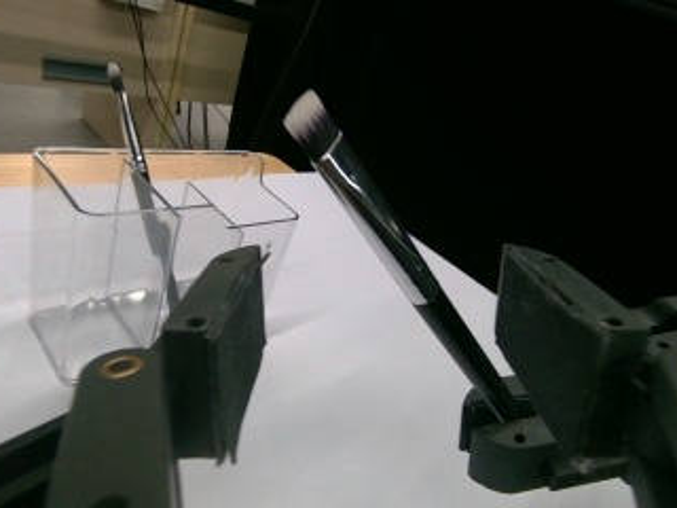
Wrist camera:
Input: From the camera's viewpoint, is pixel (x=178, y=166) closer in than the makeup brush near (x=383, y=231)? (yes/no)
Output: No
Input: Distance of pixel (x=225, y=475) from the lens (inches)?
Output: 8.5
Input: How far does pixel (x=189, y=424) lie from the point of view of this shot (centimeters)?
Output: 7.0
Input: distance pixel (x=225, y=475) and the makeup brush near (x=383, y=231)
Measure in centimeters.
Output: 18.0
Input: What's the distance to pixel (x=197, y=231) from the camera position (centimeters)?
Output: 22.4
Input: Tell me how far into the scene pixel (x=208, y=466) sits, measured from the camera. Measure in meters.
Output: 0.217
